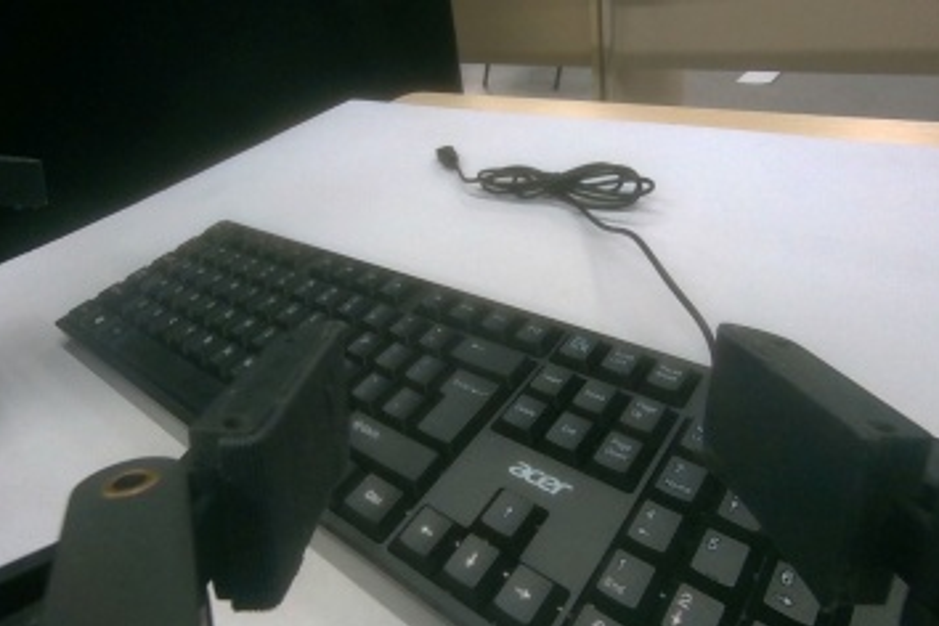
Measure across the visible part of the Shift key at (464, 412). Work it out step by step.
Real size ≈ 1.9 cm
Edges: (440, 399), (480, 422)
Size in the image = √((480 - 440)² + (422 - 399)²) = 46 px
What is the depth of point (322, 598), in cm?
19.5
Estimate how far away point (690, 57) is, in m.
0.936
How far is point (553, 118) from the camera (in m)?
0.522
